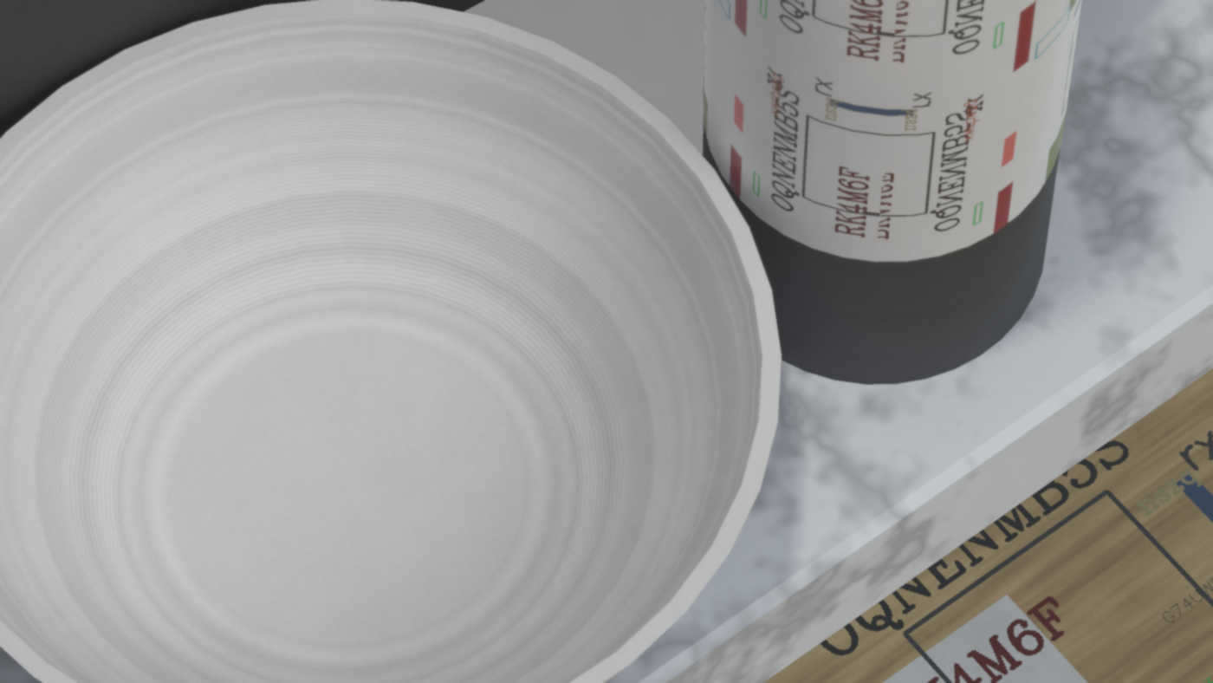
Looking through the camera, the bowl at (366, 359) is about 0.798 meters away.
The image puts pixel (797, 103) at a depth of 0.733 meters.
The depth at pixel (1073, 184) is 0.820 meters.
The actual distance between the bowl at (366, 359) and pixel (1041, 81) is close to 0.132 meters.
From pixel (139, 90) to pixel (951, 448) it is 0.149 meters.
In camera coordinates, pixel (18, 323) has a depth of 0.779 meters.
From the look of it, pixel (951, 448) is 0.793 meters from the camera.
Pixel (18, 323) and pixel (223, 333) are 0.038 meters apart.
